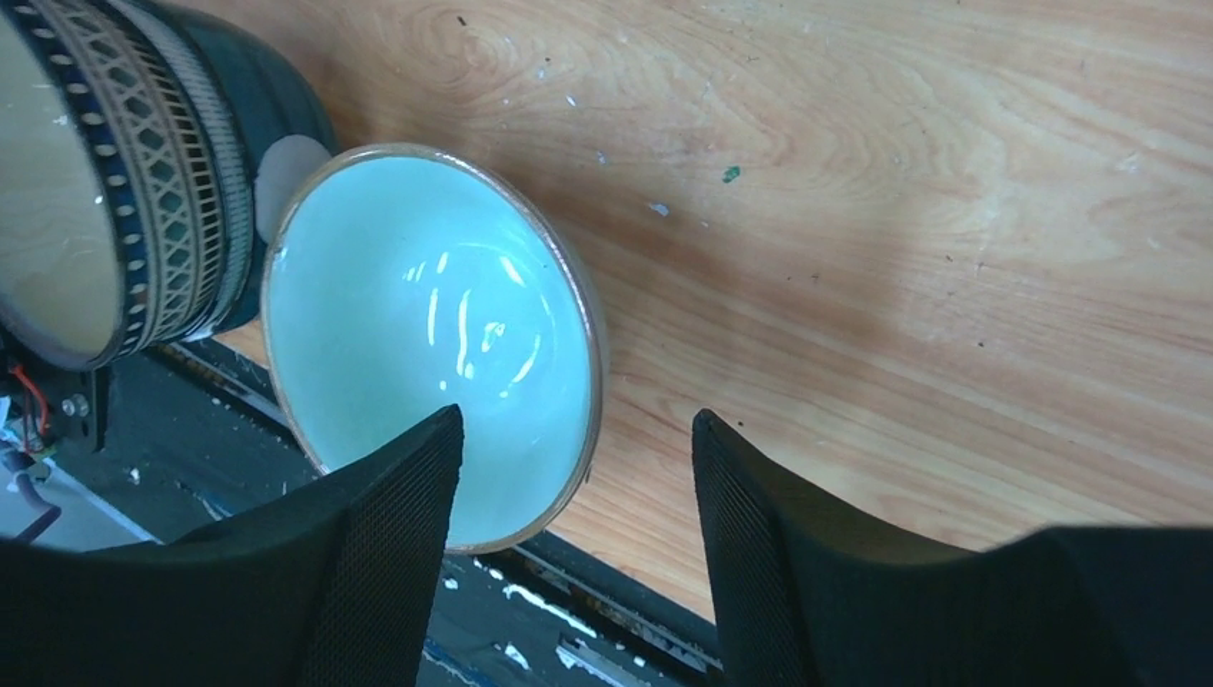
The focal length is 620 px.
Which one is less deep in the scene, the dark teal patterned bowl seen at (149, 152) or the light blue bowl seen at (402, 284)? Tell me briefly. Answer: The dark teal patterned bowl, by the look of it.
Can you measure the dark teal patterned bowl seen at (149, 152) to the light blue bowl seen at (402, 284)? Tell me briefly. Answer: Somewhere around 0.075 m.
